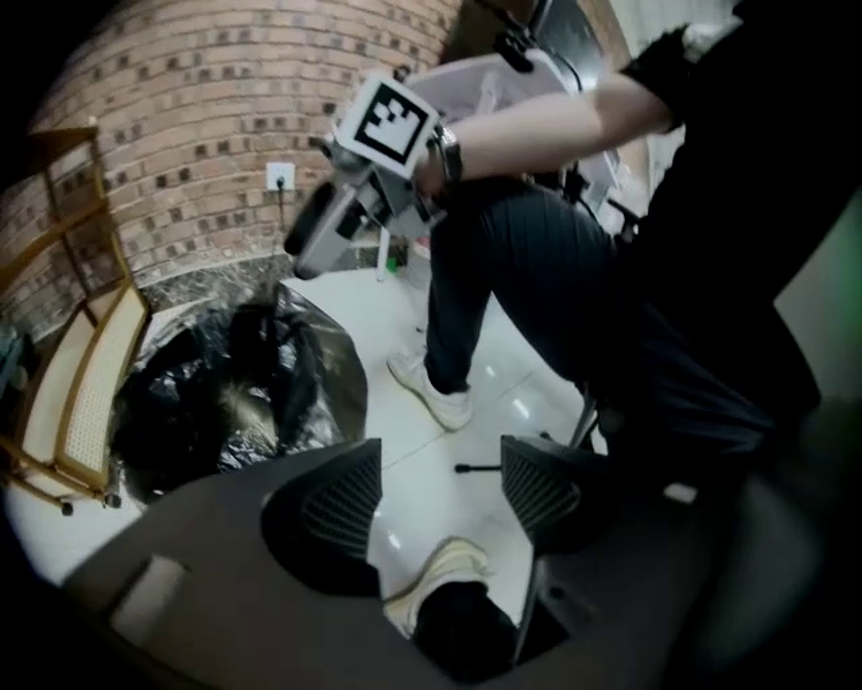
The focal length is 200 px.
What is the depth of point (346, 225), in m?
0.154
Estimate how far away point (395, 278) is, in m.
0.924
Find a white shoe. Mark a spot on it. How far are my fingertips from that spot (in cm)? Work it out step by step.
Where the fingertips would meet: pixel (450, 435), depth: about 11.0 cm
White shoe: pixel (453, 410), depth: about 43.8 cm
Forward = object depth - fingertip depth = 43.8 - 11.0 = 32.8 cm
Right of the fingertips: about 3.0 cm
Down from the fingertips: about 10.0 cm
Distance = sqrt(forward^2 + right^2 + down^2) = sqrt(32.8^2 + 3.0^2 + 10.0^2) = 34.4 cm
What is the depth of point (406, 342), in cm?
64.3
